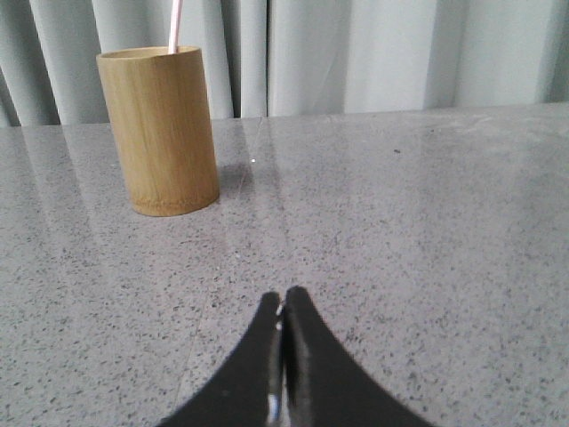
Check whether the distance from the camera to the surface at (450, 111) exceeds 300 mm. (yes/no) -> yes
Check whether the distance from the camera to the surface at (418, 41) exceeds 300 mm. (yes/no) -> yes
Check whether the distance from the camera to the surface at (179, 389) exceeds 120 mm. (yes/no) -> yes
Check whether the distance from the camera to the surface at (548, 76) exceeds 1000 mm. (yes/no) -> no
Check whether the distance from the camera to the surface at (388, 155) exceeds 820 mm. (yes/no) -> no
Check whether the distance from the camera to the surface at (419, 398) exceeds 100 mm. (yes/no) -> yes
